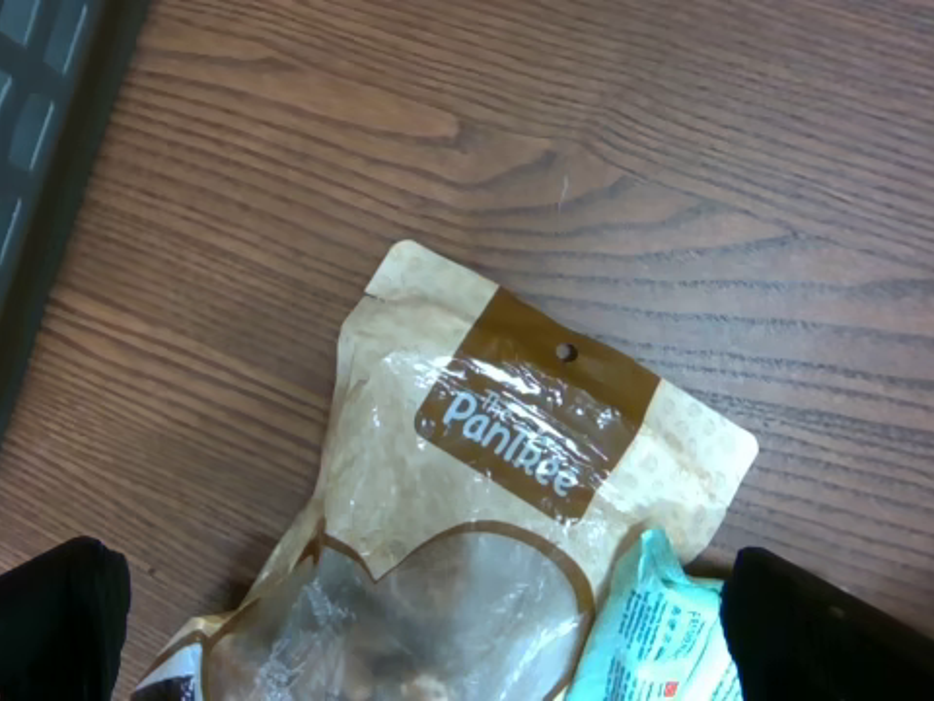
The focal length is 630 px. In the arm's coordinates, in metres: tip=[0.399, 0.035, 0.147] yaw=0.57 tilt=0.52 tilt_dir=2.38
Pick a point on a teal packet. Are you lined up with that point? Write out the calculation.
Teal packet: at (656, 655)
Where the gripper would land: (464, 464)
Error right in the picture ≈ 0.063 m
Error up in the picture ≈ -0.059 m
Picture right, in the arm's axes = (cos(yaw), sin(yaw)) = (cos(0.57), sin(0.57)) = (0.842, 0.540)
Picture up, in the arm's axes = (-sin(yaw), cos(yaw)) = (-0.540, 0.842)
Move = error right * picture right + error up * picture up = 0.063 * (0.842, 0.540) + (-0.059) * (-0.540, 0.842) = (0.085, -0.016) m
Goal = tip + move = (0.399, 0.035) + (0.085, -0.016) = (0.484, 0.019) m
Length of the move = sqrt(0.085^2 + (-0.016)^2) = 0.086 m
Lined up (within 0.02 m)? 0.086 >= 0.02, so no
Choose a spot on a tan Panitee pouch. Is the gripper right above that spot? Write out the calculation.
Tan Panitee pouch: at (518, 448)
Where the gripper would land: (464, 464)
Error right in the picture ≈ 0.019 m
Error up in the picture ≈ 0.006 m
Picture right, in the arm's axes = (cos(yaw), sin(yaw)) = (cos(0.57), sin(0.57)) = (0.842, 0.540)
Picture up, in the arm's axes = (-sin(yaw), cos(yaw)) = (-0.540, 0.842)
Move = error right * picture right + error up * picture up = 0.019 * (0.842, 0.540) + 0.006 * (-0.540, 0.842) = (0.013, 0.015) m
Goal = tip + move = (0.399, 0.035) + (0.013, 0.015) = (0.412, 0.050) m
Length of the move = sqrt(0.013^2 + 0.015^2) = 0.01985 m
Lined up (within 0.02 m)? 0.01985 < 0.02, so yes
